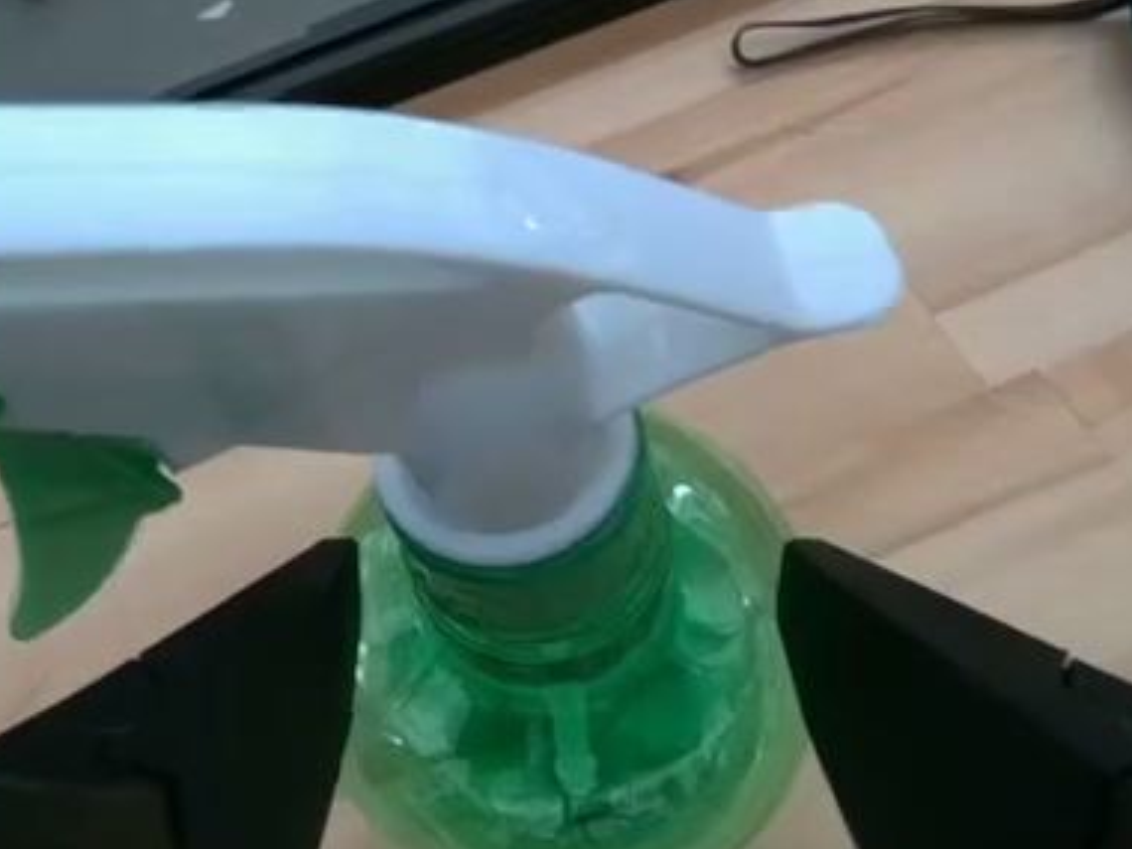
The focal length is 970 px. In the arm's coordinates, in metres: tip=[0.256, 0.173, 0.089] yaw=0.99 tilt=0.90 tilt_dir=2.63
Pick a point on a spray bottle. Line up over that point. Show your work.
Spray bottle: pixel (156, 284)
Spot straight below the gripper: (579, 590)
Offset right in the image ≈ -0.029 m
Offset up in the image ≈ 0.002 m
Image right, in the arm's axes = (cos(yaw), sin(yaw)) = (cos(0.99), sin(0.99)) = (0.549, 0.836)
Image up, in the arm's axes = (-sin(yaw), cos(yaw)) = (-0.836, 0.549)
Move = offset right * image right + offset up * image up = -0.029 * (0.549, 0.836) + 0.002 * (-0.836, 0.549) = (-0.018, -0.023) m
Target = tip + move = (0.256, 0.173) + (-0.018, -0.023) = (0.238, 0.150) m
Length of the move = sqrt((-0.018)^2 + (-0.023)^2) = 0.029 m
Lined up before the move (within 0.02 m)? 0.029 >= 0.02, so no
